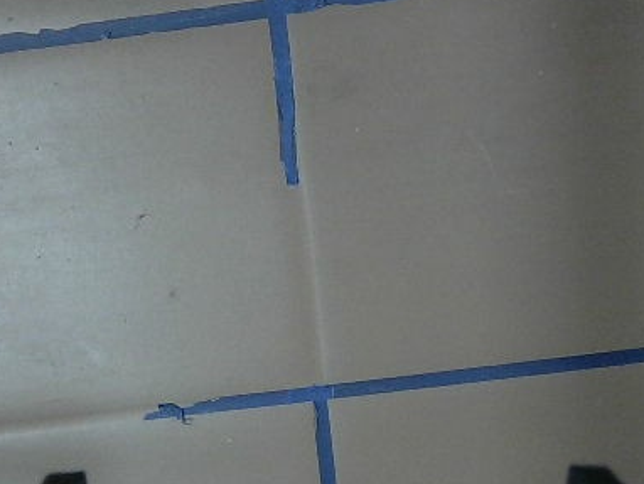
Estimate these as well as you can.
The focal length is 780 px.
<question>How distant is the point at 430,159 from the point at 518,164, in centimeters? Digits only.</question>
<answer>5.2</answer>
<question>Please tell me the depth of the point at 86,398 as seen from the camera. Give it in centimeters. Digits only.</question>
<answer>49.7</answer>
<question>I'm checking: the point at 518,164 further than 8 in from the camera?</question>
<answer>yep</answer>
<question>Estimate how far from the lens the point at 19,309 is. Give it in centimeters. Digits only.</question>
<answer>47.5</answer>
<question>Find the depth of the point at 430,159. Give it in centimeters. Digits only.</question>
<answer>46.4</answer>
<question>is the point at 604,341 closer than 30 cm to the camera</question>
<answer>nope</answer>
